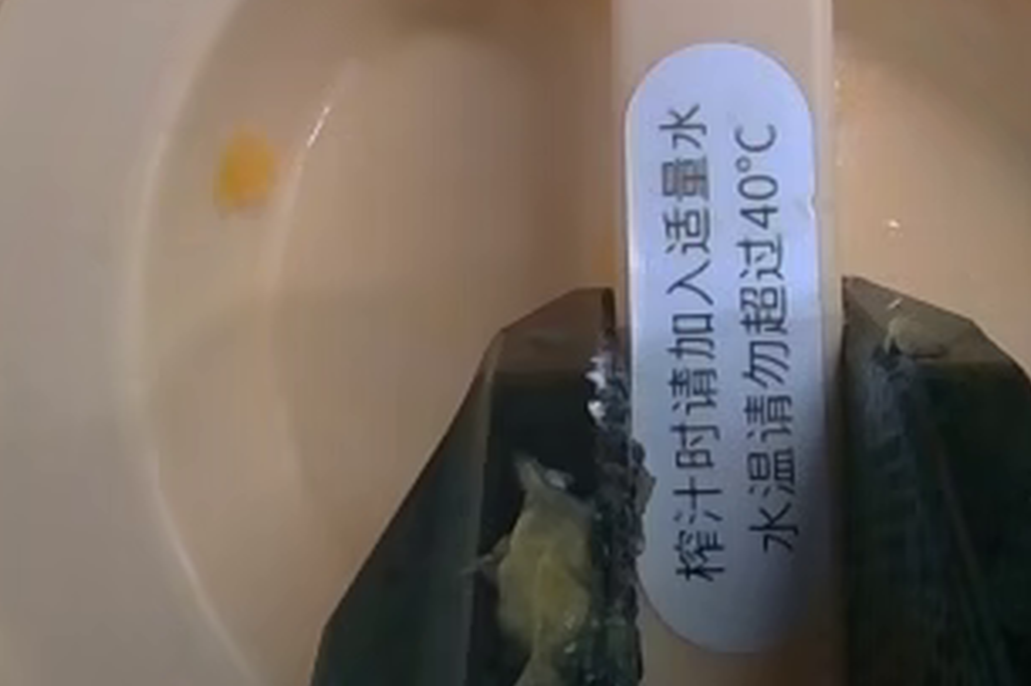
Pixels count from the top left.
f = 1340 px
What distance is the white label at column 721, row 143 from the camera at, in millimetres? About 95 mm
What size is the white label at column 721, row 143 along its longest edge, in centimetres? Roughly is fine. About 4 cm
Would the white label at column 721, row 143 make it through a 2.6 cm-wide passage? Yes
